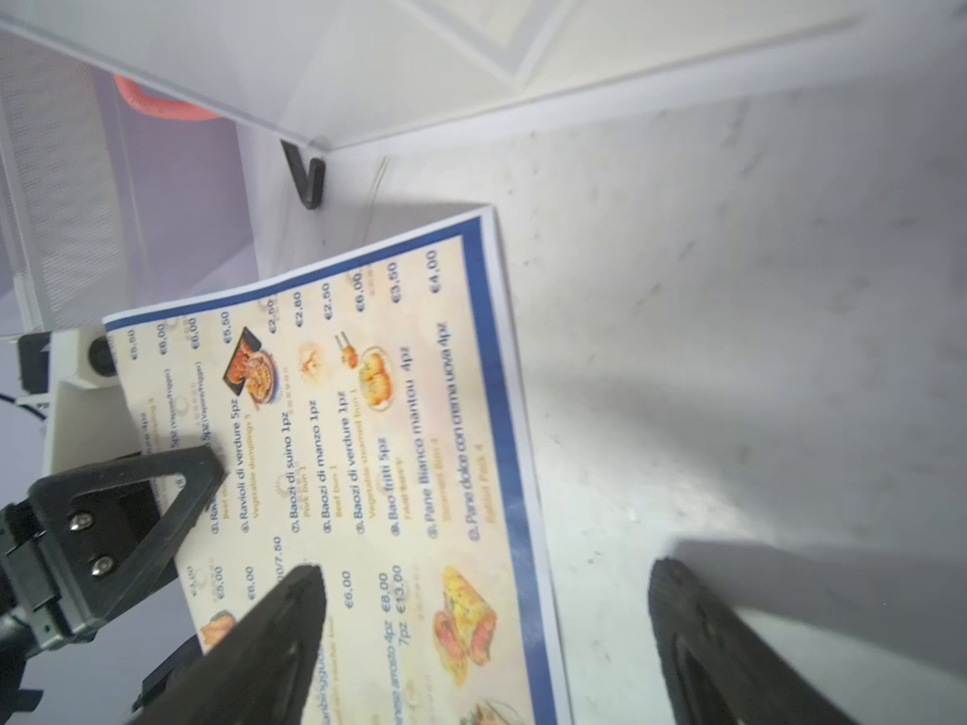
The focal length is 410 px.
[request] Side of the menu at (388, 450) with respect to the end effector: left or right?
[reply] left
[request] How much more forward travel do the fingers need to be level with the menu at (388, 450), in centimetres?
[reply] 6.7
